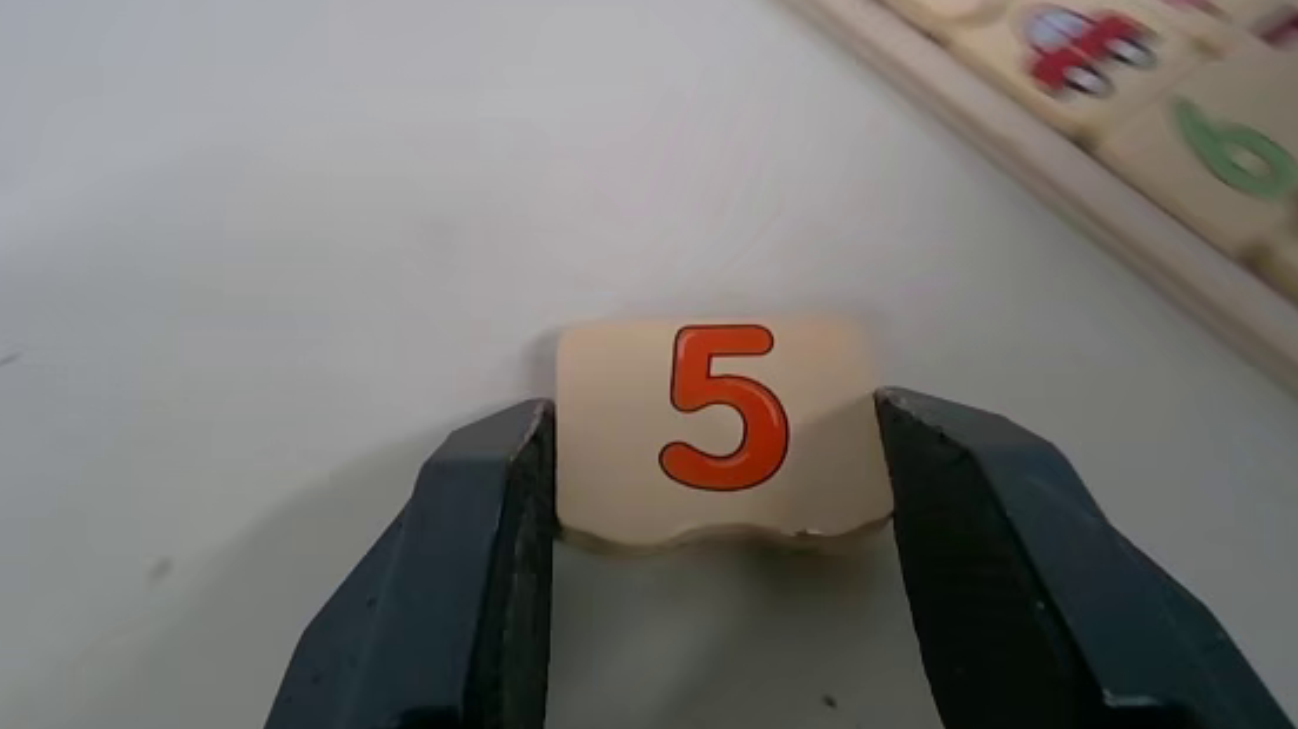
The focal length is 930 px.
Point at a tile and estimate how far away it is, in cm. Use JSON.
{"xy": [701, 429], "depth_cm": 9.9}
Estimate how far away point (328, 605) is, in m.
0.066
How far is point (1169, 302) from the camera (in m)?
0.126
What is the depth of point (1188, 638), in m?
0.061
